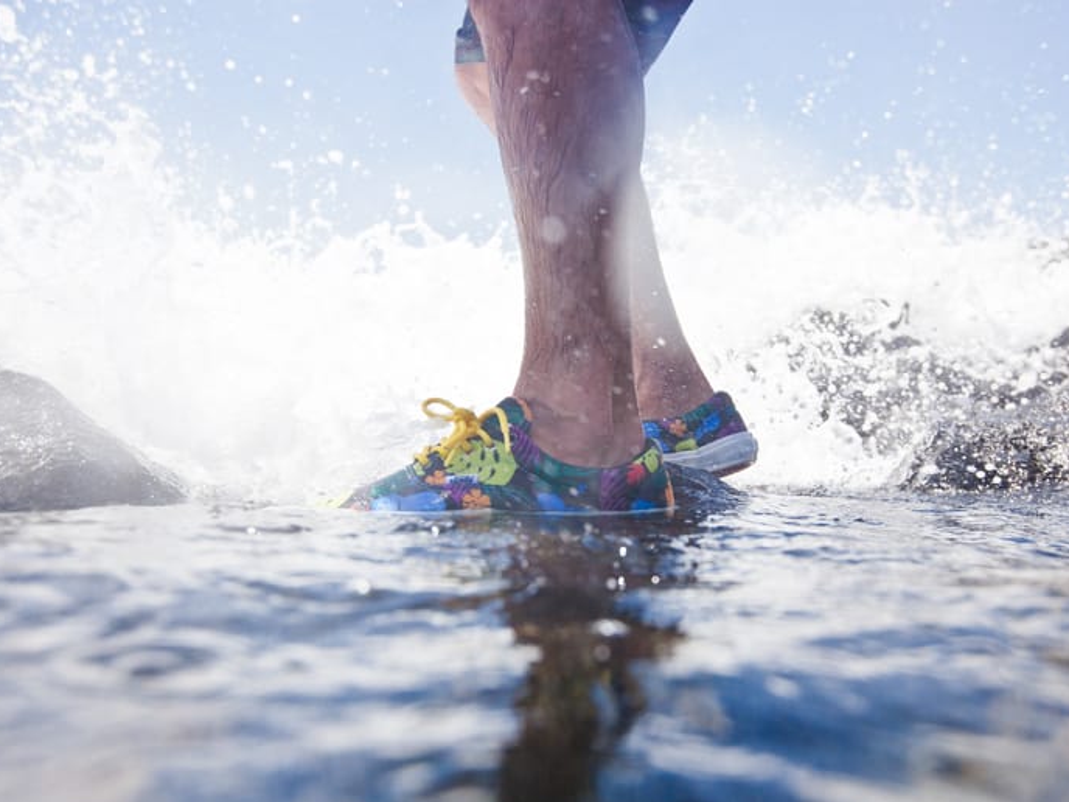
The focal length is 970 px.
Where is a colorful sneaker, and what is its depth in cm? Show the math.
Position in the image: (511, 473)
Edge pixels: (356, 491), (667, 479)
Size in pixels = √((667 − 356)² + (491 − 479)²) = 311 px
Real size ≈ 27.0 cm
Depth = focal length × real size ÷ size in pixels = 970 × 27.0 ÷ 311 = 84.2 cm
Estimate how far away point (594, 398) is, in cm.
83.3
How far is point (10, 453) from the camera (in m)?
1.097
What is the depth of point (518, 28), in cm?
80.0
